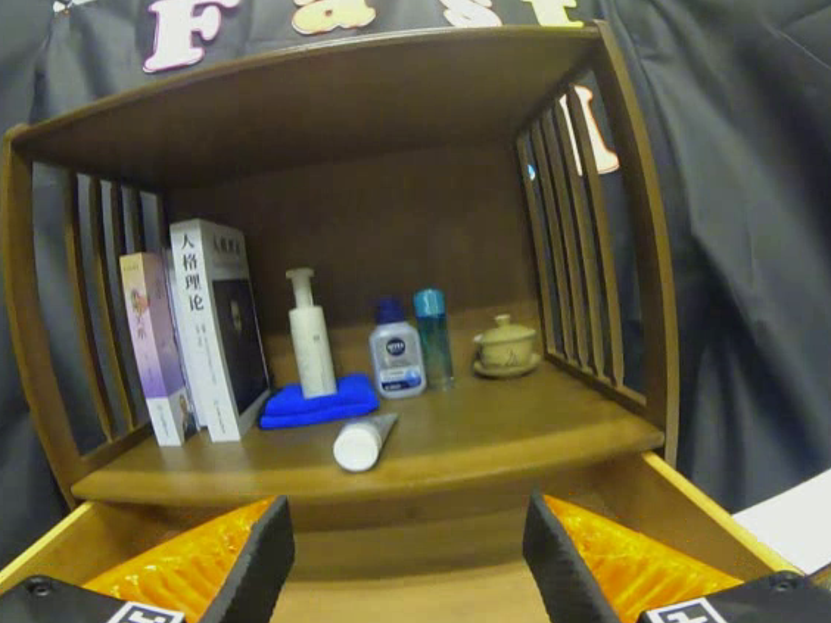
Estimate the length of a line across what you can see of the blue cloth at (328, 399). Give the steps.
Actual span ≈ 13.0 cm
Edges: (263, 411), (375, 392)
Span in pixels = √((375 − 263)² + (411 − 392)²) = 114 px
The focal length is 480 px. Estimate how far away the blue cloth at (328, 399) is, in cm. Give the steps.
Distance = focal length × actual span ÷ span in pixels = 480 × 13.0 ÷ 114 = 54.7 cm
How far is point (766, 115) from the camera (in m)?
0.844
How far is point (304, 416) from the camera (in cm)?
51.3
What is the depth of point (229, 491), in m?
0.349
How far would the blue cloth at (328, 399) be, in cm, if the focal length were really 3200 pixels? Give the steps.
Distance = focal length × actual span ÷ span in pixels = 3200 × 13.0 ÷ 114 = 364.9 cm
